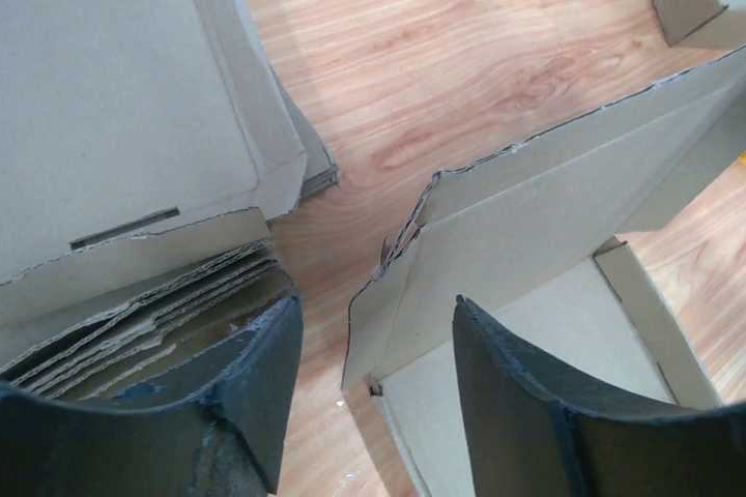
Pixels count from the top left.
Does the end effector need a leftward or rightward shift to align with the box at (x=701, y=23)? Reply in plain English.
Answer:
That's right.
How far is it, along the gripper's heading, from the fingertips to the box at (x=701, y=23) in cm? Reply in plain English.
Answer:
The box at (x=701, y=23): 32.0 centimeters.
